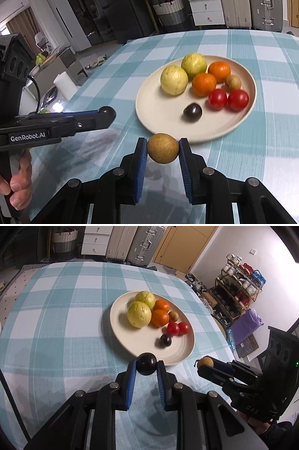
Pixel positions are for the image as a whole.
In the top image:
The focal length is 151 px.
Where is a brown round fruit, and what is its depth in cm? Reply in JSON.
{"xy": [162, 147], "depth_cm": 11.0}
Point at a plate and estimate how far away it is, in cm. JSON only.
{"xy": [155, 103], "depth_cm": 26.2}
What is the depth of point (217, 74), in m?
0.23
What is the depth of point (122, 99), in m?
0.31
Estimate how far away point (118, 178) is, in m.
0.07
